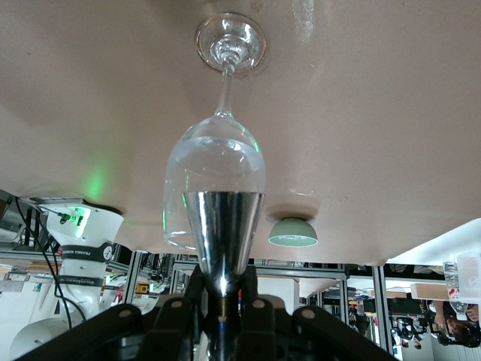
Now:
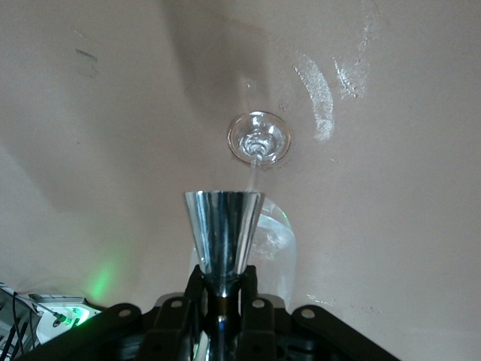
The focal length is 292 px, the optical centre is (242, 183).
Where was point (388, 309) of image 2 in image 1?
[361, 198]
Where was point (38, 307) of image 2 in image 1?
[42, 208]
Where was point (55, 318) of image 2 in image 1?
[60, 217]
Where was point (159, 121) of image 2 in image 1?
[116, 26]
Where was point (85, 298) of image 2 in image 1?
[83, 199]
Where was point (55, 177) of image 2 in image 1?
[16, 91]
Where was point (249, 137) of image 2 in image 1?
[219, 43]
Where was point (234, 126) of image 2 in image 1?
[202, 31]
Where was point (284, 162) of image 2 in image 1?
[260, 69]
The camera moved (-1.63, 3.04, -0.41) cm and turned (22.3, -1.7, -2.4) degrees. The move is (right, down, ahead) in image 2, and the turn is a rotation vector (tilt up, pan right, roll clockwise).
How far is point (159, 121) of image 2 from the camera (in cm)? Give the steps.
Same point in image 1: (116, 26)
Lens distortion: small
With the camera's turn undone = (116, 26) rotated by (-22.3, 1.7, 2.4) degrees = (144, 149)
Shift in y = 149 - 121 = 28 px
Pixels from centre = 149 - 183 = -34 px
Depth = (focal length * move down - pixels from centre * move ahead) / shift = (292 * 3.04 - (-34) * (-0.41)) / 28 = (887.68 - 13.94) / 28 = 873.74 / 28 = 31.2 cm
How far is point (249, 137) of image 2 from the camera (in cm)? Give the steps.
Same point in image 1: (219, 43)
Lens distortion: small
With the camera's turn undone = (219, 43) rotated by (-22.3, 1.7, 2.4) degrees = (233, 166)
Shift in y = 166 - 137 = 29 px
Pixels from centre = 166 - 183 = -17 px
Depth = (focal length * move down - pixels from centre * move ahead) / shift = (292 * 3.04 - (-17) * (-0.41)) / 29 = (887.68 - 6.97) / 29 = 880.71 / 29 = 30.4 cm
